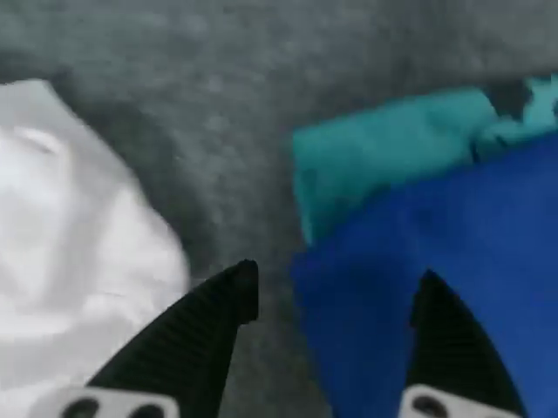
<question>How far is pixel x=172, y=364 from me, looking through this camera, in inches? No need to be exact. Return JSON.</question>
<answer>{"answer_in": 3}</answer>
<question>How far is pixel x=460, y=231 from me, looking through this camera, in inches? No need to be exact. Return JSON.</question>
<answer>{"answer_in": 6}</answer>
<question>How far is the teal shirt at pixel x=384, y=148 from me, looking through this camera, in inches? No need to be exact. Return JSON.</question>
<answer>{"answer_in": 6}</answer>
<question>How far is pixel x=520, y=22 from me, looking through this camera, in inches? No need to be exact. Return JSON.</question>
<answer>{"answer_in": 8}</answer>
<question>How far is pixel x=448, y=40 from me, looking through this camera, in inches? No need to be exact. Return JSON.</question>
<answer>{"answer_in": 8}</answer>
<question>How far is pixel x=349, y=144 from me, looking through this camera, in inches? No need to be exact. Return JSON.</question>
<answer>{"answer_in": 6}</answer>
